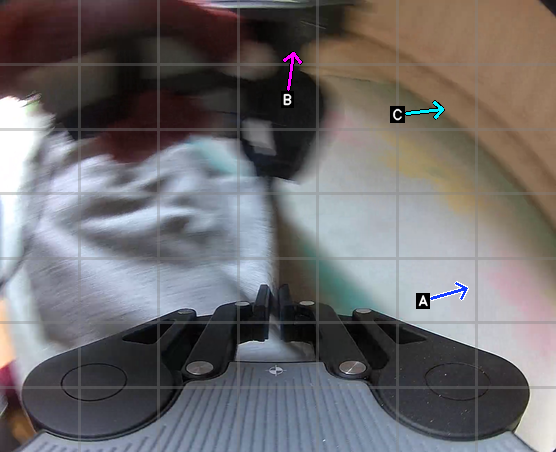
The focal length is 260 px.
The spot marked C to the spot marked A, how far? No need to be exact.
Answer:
114 cm
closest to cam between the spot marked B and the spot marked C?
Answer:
the spot marked B
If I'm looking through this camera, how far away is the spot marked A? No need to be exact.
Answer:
24 cm
